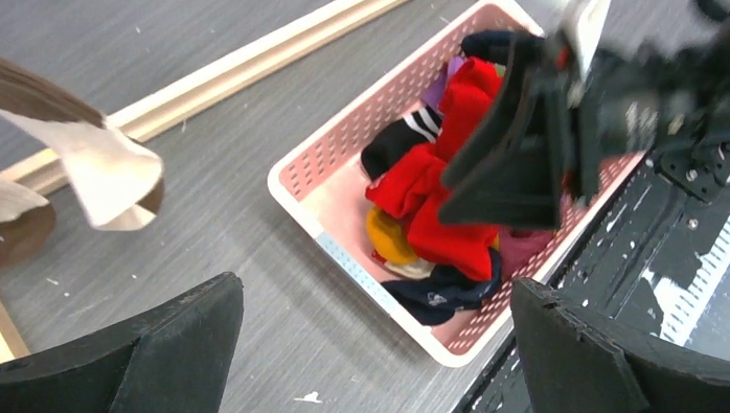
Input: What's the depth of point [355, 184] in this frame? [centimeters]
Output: 44.4 centimeters
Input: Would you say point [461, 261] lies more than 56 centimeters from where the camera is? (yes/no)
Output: no
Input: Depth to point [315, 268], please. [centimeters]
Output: 41.6 centimeters
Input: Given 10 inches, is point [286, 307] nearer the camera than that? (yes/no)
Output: no
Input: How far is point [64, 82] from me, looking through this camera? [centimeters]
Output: 46.6 centimeters
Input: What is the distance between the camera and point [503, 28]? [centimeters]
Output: 45.2 centimeters
